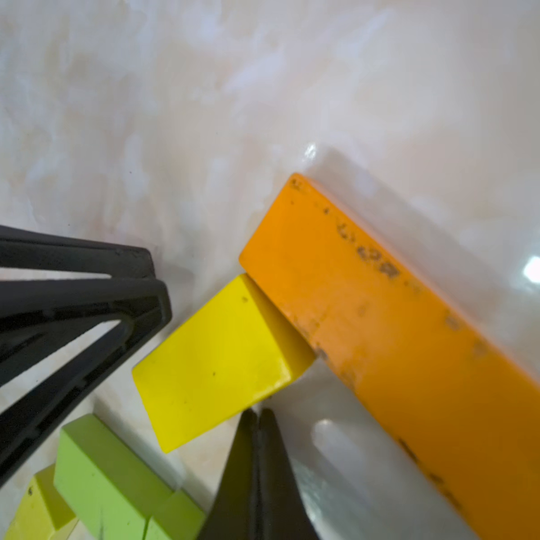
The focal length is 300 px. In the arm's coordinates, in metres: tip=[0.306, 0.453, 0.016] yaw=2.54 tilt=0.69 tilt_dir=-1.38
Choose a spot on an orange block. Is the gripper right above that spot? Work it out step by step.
Orange block: at (516, 464)
Where the gripper would land: (270, 428)
Gap right in the picture ≈ 0.060 m
Gap up in the picture ≈ 0.017 m, ignoring height (the point only appears below the landing spot because of the viewpoint)
Picture right, in the arm's axes = (cos(yaw), sin(yaw)) = (cos(2.54), sin(2.54)) = (-0.824, 0.566)
Picture up, in the arm's axes = (-sin(yaw), cos(yaw)) = (-0.566, -0.824)
Move = gap right · picture right + gap up · picture up = 0.060 · (-0.824, 0.566) + 0.017 · (-0.566, -0.824) = (-0.059, 0.020) m
New position = tip + move = (0.306, 0.453) + (-0.059, 0.020) = (0.247, 0.473) m
Length of the move = √((-0.059)² + 0.020²) = 0.062 m
Lined up (within 0.02 m)? 0.062 ≥ 0.02, so no
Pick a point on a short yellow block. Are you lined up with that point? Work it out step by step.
Short yellow block: at (237, 353)
Where the gripper would land: (270, 428)
Gap right in the picture ≈ 0.000 m
Gap up in the picture ≈ 0.028 m
Picture right, in the arm's axes = (cos(yaw), sin(yaw)) = (cos(2.54), sin(2.54)) = (-0.824, 0.566)
Picture up, in the arm's axes = (-sin(yaw), cos(yaw)) = (-0.566, -0.824)
Move = gap right · picture right + gap up · picture up = 0.000 · (-0.824, 0.566) + 0.028 · (-0.566, -0.824) = (-0.016, -0.023) m
New position = tip + move = (0.306, 0.453) + (-0.016, -0.023) = (0.290, 0.430) m
Length of the move = √((-0.016)² + (-0.023)²) = 0.028 m
Lined up (within 0.02 m)? 0.028 ≥ 0.02, so no
